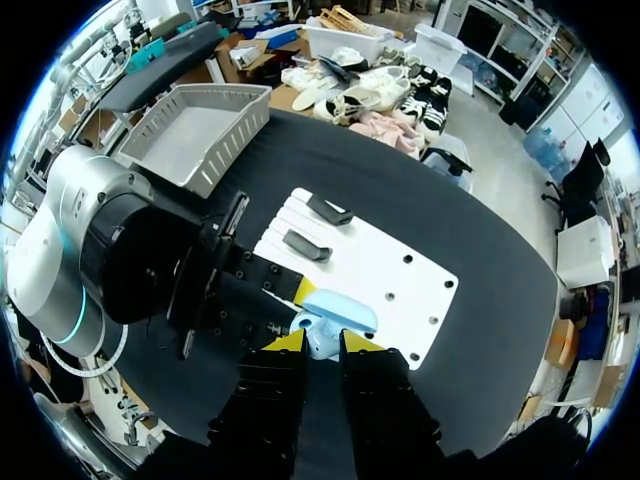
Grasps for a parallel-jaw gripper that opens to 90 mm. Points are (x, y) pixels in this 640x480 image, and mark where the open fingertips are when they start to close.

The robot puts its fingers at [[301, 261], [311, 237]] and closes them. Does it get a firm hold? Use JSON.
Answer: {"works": true}

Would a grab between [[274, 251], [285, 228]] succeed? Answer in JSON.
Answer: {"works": false, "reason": "slips"}

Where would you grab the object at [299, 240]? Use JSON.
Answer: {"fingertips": [[278, 240], [338, 259]]}

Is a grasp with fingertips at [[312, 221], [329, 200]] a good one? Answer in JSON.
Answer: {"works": true}

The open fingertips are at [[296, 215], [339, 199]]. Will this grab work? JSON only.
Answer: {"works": true}

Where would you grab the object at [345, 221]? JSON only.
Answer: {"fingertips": [[321, 227], [335, 203]]}

